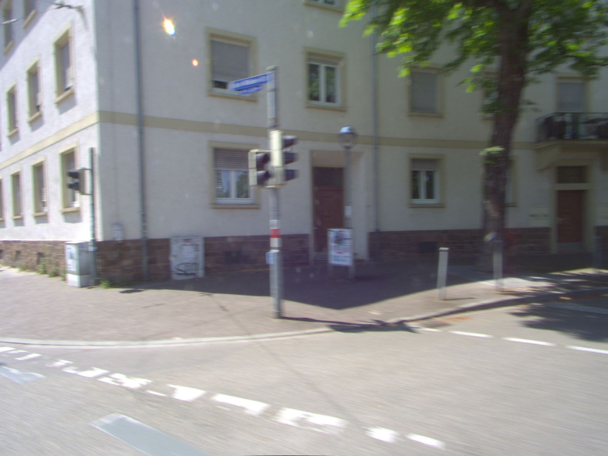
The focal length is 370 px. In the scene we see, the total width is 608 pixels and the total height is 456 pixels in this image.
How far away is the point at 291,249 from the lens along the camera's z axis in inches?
447

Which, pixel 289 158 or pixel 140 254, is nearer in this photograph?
pixel 289 158

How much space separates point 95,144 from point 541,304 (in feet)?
34.3

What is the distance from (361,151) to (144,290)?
783 centimetres

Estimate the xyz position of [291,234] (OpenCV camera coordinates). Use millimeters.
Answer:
(-392, 187, 11361)

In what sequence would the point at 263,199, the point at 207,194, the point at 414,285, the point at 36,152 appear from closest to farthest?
the point at 414,285
the point at 207,194
the point at 263,199
the point at 36,152

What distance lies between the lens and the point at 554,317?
21.1ft

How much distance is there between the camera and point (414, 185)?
51.5 feet

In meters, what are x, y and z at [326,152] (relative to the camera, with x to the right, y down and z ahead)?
(0.70, -2.30, 12.02)

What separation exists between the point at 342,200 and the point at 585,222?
969cm

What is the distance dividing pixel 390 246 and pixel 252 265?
4842mm

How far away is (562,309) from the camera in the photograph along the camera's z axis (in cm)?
696

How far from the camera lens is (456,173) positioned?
13.6m

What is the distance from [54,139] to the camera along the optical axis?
1083cm

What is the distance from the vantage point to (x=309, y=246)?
11575 millimetres

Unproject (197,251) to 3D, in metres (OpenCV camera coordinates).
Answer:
(-2.82, 0.60, 9.73)

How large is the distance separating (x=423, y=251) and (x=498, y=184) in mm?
4087

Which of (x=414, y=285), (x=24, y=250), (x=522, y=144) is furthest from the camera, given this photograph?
(x=522, y=144)

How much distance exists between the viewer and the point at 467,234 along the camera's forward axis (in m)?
13.7

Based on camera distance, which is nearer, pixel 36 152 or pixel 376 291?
pixel 376 291

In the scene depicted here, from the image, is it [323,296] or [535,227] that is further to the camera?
[535,227]

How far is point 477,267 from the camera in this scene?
10.3 m

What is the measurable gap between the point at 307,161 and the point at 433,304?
6.09m
